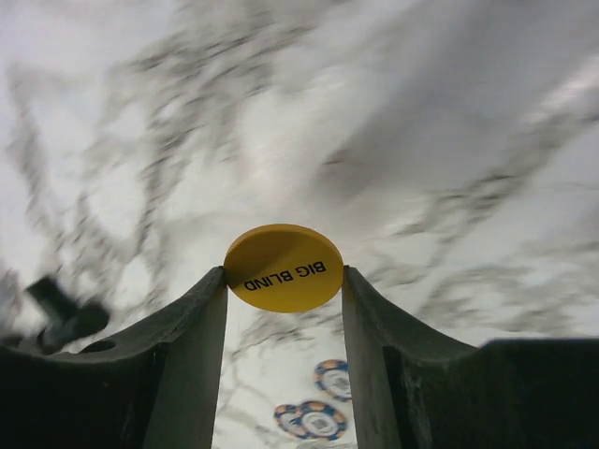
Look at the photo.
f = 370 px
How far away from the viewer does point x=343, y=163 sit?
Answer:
Around 17cm.
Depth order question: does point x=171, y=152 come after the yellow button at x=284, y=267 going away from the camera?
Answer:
Yes.
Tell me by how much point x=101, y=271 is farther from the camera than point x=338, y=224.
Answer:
Something like 9cm.
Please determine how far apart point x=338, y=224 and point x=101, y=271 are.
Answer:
Looks like 20cm.
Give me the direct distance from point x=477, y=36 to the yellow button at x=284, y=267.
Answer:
Roughly 11cm.
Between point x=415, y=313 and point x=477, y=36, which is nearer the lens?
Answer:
The closer one is point x=477, y=36.
